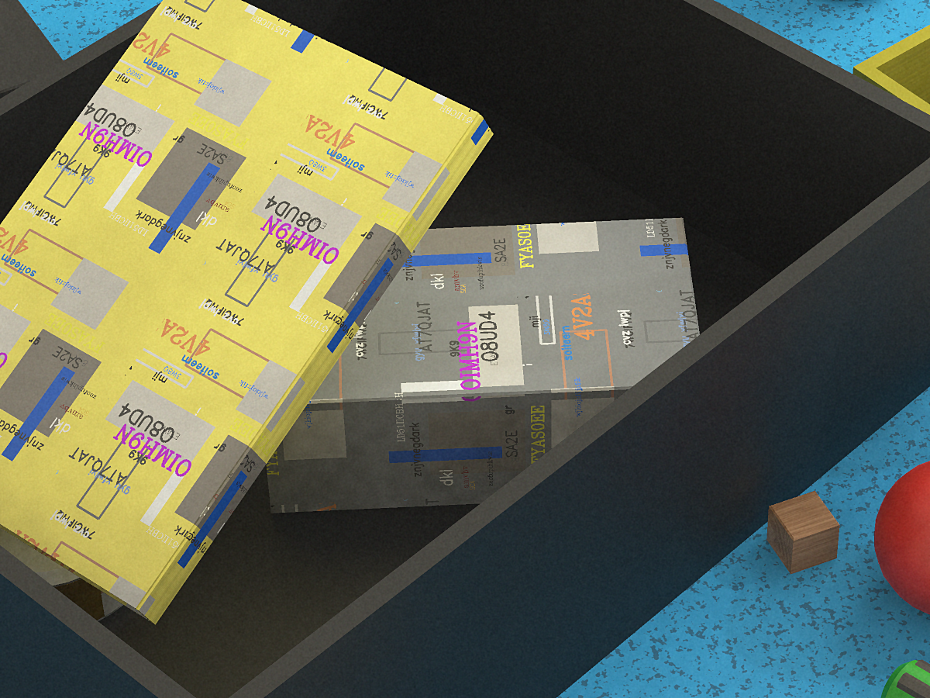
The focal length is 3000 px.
The cube at pixel (803,532) has a depth from the camera of one hundred fourteen centimetres.
As far as I can tell, the box at pixel (486,361) is one hundred fifteen centimetres from the camera.
Relative to the camera, the point at (456,278) sits at a depth of one hundred nineteen centimetres.
